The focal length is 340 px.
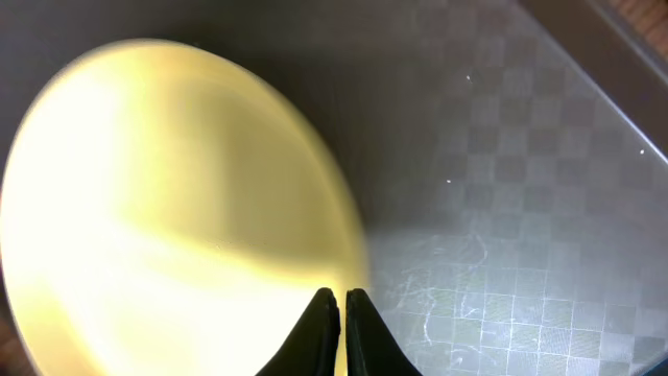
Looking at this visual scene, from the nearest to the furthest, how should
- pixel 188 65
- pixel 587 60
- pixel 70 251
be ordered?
pixel 587 60 → pixel 188 65 → pixel 70 251

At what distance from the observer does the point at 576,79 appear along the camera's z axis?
14.1 centimetres

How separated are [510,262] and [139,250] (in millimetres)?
183

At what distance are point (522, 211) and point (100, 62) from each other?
212 mm

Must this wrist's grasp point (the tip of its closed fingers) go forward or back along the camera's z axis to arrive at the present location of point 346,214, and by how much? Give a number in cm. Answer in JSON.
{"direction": "forward", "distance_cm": 6.4}

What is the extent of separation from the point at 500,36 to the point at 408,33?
39 millimetres

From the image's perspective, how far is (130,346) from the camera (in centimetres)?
18.1

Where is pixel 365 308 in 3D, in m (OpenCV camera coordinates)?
(0.007, 0.028, 0.079)

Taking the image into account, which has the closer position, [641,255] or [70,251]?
[641,255]

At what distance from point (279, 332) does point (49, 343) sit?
12.5cm

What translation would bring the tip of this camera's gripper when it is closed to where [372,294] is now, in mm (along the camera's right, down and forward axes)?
(18, 17, 67)

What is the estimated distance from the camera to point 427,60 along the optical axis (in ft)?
0.491

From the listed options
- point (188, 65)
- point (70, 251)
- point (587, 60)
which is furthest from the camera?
point (70, 251)

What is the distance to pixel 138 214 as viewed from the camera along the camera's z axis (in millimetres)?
175

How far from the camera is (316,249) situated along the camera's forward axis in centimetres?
16.2

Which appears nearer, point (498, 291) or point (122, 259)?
point (498, 291)

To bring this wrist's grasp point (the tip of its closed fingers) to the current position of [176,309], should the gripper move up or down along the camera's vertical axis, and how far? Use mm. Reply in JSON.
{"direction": "down", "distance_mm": 29}

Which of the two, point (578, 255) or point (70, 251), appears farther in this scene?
point (70, 251)

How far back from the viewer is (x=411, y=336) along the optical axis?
0.161 metres

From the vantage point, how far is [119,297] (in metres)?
0.180

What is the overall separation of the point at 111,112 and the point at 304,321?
160 millimetres

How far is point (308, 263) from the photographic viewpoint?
0.534ft

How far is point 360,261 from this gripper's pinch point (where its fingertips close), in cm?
6.7

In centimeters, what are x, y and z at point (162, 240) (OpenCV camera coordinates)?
(-9.0, 2.7, 17.4)

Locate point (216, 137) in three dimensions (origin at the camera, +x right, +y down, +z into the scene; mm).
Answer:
(-58, -25, 165)

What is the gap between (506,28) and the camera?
0.471 ft

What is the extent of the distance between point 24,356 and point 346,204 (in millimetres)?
215
